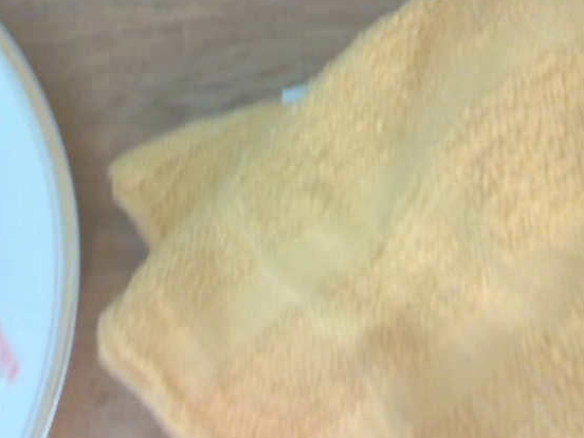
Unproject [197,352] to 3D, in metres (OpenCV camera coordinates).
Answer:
(-0.026, 0.037, 0.177)

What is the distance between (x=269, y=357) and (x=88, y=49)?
0.13m

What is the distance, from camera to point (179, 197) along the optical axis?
0.678 feet

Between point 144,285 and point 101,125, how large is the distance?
7.3cm

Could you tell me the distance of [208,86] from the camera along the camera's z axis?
229 millimetres

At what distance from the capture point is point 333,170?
0.19 metres

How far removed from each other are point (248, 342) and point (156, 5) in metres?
0.13

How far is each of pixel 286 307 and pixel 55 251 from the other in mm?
75

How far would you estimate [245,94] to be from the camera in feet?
0.75

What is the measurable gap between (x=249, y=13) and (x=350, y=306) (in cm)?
11.9

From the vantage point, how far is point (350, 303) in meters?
0.18

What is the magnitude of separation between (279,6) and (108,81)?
6.8 cm

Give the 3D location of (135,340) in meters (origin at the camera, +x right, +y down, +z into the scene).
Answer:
(-0.044, 0.034, 0.179)

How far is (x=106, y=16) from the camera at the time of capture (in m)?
0.23

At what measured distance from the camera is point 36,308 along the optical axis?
19.6 centimetres

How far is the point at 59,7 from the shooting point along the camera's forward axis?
0.24 m

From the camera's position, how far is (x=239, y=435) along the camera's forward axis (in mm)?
173

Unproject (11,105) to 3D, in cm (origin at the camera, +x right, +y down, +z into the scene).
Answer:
(-8.9, -3.6, 20.6)
